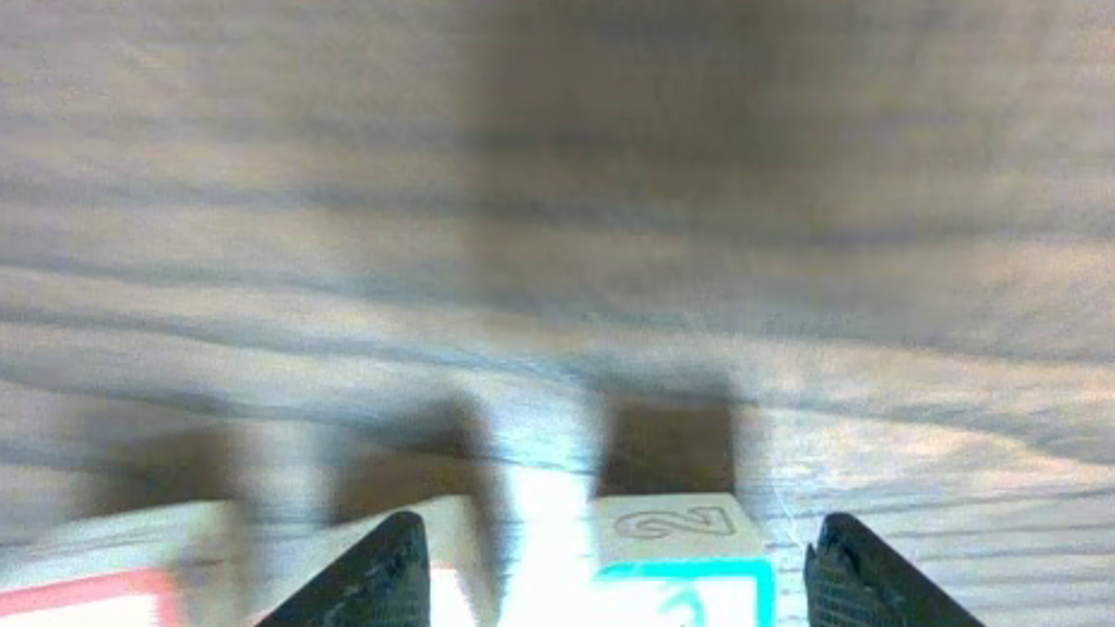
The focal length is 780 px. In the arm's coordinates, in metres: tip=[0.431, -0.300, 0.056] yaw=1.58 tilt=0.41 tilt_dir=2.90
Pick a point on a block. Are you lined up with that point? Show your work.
Block: at (109, 608)
Where the gripper would land: (576, 440)
Offset right in the picture ≈ -0.073 m
Offset up in the picture ≈ -0.018 m
Picture right, in the arm's axes = (cos(yaw), sin(yaw)) = (cos(1.58), sin(1.58)) = (-0.009, 1.000)
Picture up, in the arm's axes = (-sin(yaw), cos(yaw)) = (-1.000, -0.009)
Move = offset right · picture right + offset up · picture up = -0.073 · (-0.009, 1.000) + (-0.018) · (-1.000, -0.009) = (0.019, -0.073) m
Goal = tip + move = (0.431, -0.300) + (0.019, -0.073) = (0.450, -0.373) m
Length of the move = √(0.019² + (-0.073)²) = 0.075 m
Lined up (within 0.02 m)? 0.075 ≥ 0.02, so no
